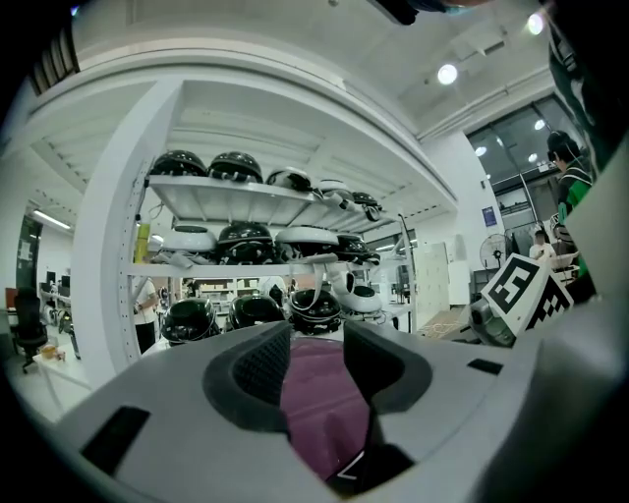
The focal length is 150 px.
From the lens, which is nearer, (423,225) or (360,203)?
(360,203)

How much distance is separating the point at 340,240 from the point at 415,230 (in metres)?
4.30

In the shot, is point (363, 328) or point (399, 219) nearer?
point (363, 328)

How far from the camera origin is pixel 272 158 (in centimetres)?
174.1

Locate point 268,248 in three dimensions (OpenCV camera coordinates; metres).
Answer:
(-0.240, -0.004, 0.741)

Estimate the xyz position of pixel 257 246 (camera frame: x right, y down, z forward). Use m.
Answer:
(-0.268, -0.012, 0.654)

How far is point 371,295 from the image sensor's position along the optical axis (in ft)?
3.42

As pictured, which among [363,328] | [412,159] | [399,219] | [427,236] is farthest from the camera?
[427,236]

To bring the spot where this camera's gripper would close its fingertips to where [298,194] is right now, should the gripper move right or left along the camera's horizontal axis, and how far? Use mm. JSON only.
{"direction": "left", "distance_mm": 107}

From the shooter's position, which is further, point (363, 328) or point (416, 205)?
point (416, 205)

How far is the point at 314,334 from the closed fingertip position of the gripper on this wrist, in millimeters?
838

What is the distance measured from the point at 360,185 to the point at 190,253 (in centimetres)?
269.9

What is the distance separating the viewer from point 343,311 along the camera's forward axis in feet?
3.51

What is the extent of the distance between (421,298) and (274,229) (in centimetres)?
424.8

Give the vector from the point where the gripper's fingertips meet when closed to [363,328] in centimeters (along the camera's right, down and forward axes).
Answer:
(2.6, 0.5, -1.2)

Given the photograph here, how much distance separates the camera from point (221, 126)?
44.60 inches

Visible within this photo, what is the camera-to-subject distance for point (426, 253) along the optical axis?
11.685 feet

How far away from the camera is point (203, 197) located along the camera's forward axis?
72.6 cm

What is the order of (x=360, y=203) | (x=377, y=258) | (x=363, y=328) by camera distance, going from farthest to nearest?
(x=360, y=203) > (x=377, y=258) > (x=363, y=328)

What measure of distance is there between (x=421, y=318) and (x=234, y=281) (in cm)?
578.1

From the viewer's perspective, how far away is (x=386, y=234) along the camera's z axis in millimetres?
5119

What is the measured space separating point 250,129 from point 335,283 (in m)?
1.75

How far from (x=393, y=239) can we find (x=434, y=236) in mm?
1597

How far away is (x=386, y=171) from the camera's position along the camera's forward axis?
2133 mm

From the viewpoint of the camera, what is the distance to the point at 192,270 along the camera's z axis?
50.6cm

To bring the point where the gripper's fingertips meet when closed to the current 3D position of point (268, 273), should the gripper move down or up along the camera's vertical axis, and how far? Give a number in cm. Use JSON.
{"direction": "down", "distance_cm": 6.2}

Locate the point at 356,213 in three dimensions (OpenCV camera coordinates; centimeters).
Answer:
(33.3, -28.9, 118.0)
